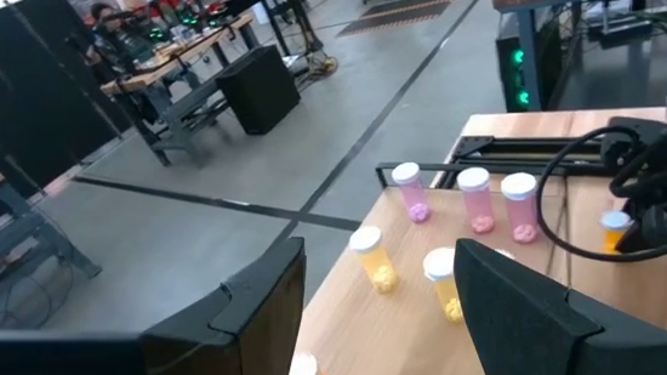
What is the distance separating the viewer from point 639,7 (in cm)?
195.0

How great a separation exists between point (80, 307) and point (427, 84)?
8.730ft

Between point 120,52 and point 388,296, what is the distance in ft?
11.47

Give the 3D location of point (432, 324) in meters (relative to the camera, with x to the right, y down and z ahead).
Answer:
(0.078, 0.108, 0.306)

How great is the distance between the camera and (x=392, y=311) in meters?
0.33

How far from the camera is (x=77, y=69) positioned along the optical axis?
412.4cm

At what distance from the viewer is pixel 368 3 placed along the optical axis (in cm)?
523.7

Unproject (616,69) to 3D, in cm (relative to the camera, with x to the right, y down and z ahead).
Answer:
(147.0, -61.1, 195.2)

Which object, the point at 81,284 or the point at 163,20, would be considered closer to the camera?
the point at 81,284

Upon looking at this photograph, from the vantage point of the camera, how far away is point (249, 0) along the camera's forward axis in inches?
142.90

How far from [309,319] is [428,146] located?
2012mm

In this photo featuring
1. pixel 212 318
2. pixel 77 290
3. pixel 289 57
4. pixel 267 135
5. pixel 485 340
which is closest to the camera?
pixel 212 318

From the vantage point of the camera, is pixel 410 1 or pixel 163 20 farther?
pixel 410 1

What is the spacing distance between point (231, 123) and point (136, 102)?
800 mm

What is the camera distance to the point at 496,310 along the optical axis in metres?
0.08

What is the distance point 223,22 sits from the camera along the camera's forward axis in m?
3.50

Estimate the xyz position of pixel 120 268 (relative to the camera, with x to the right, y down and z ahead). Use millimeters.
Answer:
(-1325, 508, 2498)

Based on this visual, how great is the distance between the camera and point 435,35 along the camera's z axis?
350.8cm

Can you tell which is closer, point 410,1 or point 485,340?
point 485,340

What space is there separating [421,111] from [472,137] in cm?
197.1

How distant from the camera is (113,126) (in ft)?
14.59

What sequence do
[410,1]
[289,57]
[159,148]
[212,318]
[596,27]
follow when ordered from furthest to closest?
1. [410,1]
2. [289,57]
3. [159,148]
4. [596,27]
5. [212,318]

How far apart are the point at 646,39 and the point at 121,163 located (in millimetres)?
4358
